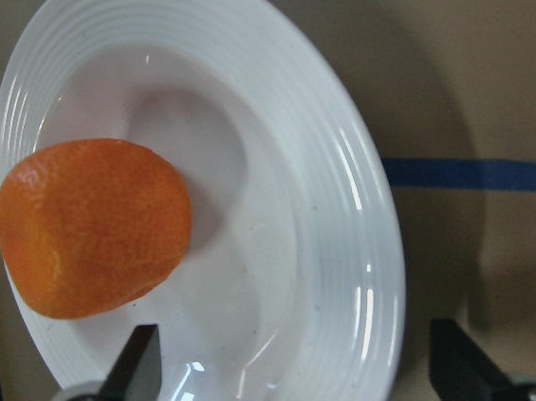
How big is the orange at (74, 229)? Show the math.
True size ≈ 7.5 cm
Edge pixels: (1, 252), (188, 195)
Size in pixels = sqrt((188 - 1)^2 + (252 - 195)^2) = 195 px
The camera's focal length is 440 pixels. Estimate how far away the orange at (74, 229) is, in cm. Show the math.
Distance from the camera = focal length * true size / size in pixels = 440 * 7.5 / 195 = 16.9 cm
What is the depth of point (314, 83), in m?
0.133
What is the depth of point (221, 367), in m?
0.202
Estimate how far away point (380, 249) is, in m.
0.131
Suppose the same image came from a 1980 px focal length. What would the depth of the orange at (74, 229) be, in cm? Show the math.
Distance from the camera = focal length * true size / size in pixels = 1980 * 7.5 / 195 = 76.2 cm
